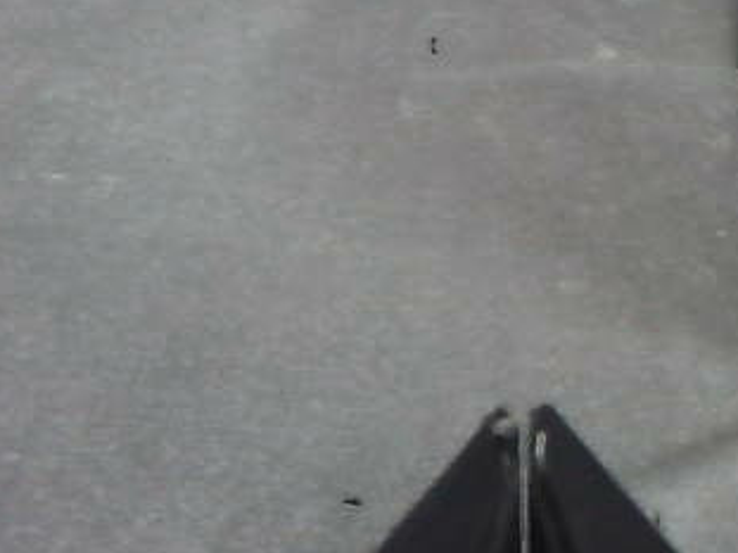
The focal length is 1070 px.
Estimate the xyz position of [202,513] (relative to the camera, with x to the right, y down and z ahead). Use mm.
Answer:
(-37, 54, 261)

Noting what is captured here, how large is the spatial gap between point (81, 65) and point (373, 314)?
0.576 ft

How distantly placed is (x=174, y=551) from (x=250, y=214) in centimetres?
12.7

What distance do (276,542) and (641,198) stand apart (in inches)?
7.22

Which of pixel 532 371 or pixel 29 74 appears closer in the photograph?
pixel 532 371

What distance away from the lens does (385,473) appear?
27.1 cm

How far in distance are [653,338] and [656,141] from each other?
0.378 ft

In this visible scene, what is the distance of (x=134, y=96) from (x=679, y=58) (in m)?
0.229

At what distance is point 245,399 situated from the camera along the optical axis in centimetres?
28.9

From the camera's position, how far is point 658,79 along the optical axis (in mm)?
439

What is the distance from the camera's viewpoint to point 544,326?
31.5cm

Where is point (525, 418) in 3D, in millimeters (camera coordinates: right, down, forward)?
(39, 36, 271)

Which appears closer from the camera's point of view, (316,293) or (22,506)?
(22,506)

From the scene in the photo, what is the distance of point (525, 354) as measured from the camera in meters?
0.304

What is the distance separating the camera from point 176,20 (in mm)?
456

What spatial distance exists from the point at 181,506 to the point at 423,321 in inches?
3.43

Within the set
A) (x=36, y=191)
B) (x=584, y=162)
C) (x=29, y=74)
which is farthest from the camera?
(x=29, y=74)

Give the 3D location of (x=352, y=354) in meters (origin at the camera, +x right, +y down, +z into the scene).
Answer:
(-0.004, 0.021, 0.304)

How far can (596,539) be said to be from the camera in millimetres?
89

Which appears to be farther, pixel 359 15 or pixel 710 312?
pixel 359 15

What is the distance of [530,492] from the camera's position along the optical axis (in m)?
0.102

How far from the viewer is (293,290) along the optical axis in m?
0.324

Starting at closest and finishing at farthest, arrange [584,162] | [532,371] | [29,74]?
[532,371], [584,162], [29,74]
